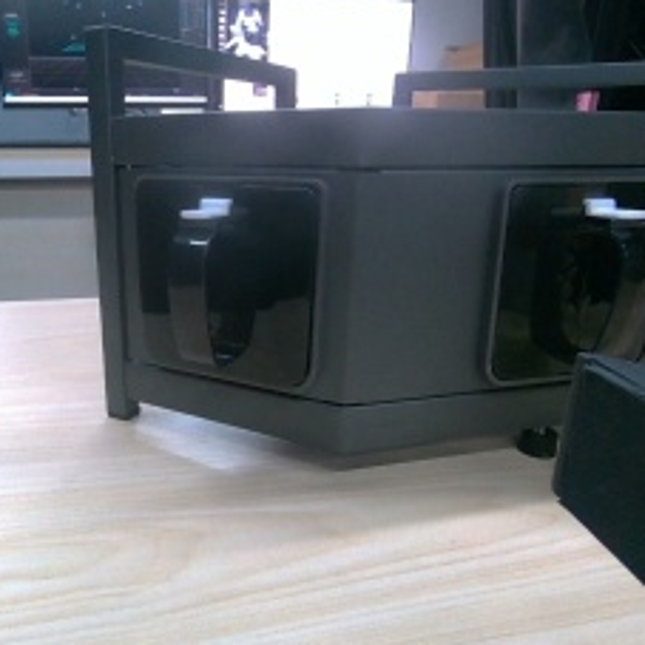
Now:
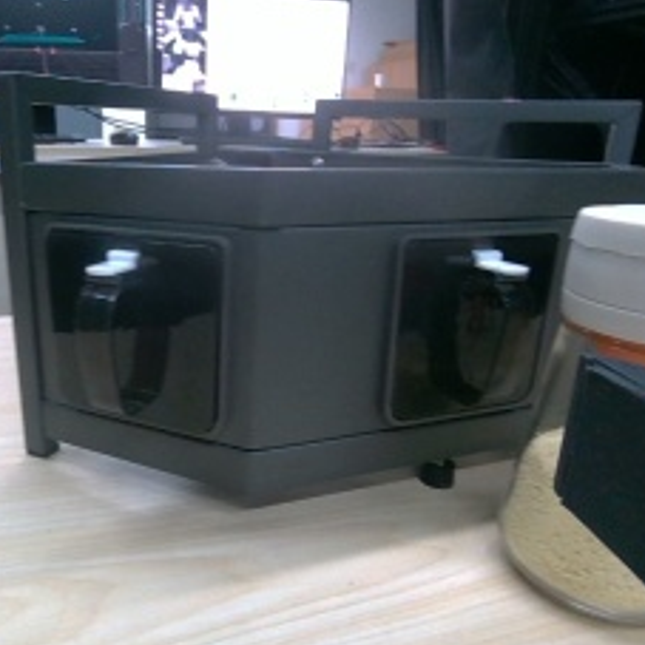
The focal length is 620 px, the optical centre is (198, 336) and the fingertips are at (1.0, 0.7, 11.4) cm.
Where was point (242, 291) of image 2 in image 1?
[339, 235]
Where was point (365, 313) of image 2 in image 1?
[464, 264]
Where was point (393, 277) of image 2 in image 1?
[497, 224]
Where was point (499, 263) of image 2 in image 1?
[615, 210]
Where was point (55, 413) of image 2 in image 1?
[138, 373]
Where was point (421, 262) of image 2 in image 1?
[526, 213]
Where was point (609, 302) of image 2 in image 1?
out of view
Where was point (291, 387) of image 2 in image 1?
[386, 339]
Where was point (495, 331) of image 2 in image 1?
[607, 285]
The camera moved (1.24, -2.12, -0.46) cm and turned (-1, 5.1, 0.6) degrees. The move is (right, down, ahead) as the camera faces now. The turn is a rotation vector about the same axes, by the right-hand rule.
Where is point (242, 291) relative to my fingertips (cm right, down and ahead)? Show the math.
Match in image 1: (339, 235)
Lens distortion: small
Corrected for the turn = (339, 235) rotated by (1, -5.1, -0.6) degrees = (281, 224)
Disparity in y = 224 − 291 = -67 px
Pixels from centre = 224 − 336 = -112 px
Depth = (focal length × move down − pixels from centre × move ahead) ÷ disparity = (620 × (-2.12) − (-112) × (-0.46)) ÷ (-67) = (-1314.4 − 51.52) ÷ (-67) = -1365.92 ÷ (-67) = 20.4 cm
Right of the camera = (x − centre x) × depth ÷ focal length = (242 − 198) × 20.4 ÷ 620 = 1.4 cm
Down from the camera = (y − centre y) × depth ÷ focal length = (291 − 336) × 20.4 ÷ 620 = -1.5 cm
From the fingertips = (right, down, depth) − fingertips = (1.4, -1.5, 20.4) − (1.0, 0.7, 11.4) = (0.4, -2.2, 9.0) cm
Between the fingers? no
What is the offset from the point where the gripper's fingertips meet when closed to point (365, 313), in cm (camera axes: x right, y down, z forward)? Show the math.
Match in image 1: (464, 264)
Lens distortion: small
Corrected for the turn = (464, 264) rotated by (1, -5.1, -0.6) degrees = (401, 253)
Disparity in y = 253 − 313 = -60 px
Pixels from centre = 253 − 336 = -83 px
Depth = (focal length × move down − pixels from centre × move ahead) ÷ disparity = (620 × (-2.12) − (-83) × (-0.46)) ÷ (-60) = (-1314.4 − 38.18) ÷ (-60) = -1352.58 ÷ (-60) = 22.5 cm
Right of the camera = (x − centre x) × depth ÷ focal length = (365 − 198) × 22.5 ÷ 620 = 6.1 cm
Down from the camera = (y − centre y) × depth ÷ focal length = (313 − 336) × 22.5 ÷ 620 = -0.8 cm
From the fingertips = (right, down, depth) − fingertips = (6.1, -0.8, 22.5) − (1.0, 0.7, 11.4) = (5.1, -1.5, 11.1) cm
Between the fingers? no
